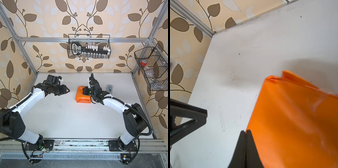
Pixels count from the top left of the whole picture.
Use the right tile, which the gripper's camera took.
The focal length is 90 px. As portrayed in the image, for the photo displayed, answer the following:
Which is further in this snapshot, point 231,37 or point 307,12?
point 231,37

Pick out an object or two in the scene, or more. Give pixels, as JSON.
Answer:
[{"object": "paper", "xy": [304, 123]}]

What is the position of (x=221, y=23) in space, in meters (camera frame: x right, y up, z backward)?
(-0.193, 0.336, -0.533)

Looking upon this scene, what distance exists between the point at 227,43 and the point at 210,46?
175mm

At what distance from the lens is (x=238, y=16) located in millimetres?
463

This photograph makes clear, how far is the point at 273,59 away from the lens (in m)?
0.30

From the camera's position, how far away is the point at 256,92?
292mm

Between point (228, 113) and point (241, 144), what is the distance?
27.3 cm

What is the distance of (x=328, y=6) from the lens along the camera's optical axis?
25.7cm

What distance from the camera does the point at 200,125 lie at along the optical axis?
0.16 metres

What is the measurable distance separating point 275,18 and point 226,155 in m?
0.46

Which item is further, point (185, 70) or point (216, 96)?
point (185, 70)

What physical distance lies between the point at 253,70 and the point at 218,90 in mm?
184

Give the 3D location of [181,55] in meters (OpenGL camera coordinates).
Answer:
(-0.434, 0.160, -0.519)

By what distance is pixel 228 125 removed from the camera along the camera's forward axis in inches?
12.26

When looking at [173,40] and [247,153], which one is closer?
[247,153]

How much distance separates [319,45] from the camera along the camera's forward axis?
24.0cm

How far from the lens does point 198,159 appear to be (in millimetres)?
338
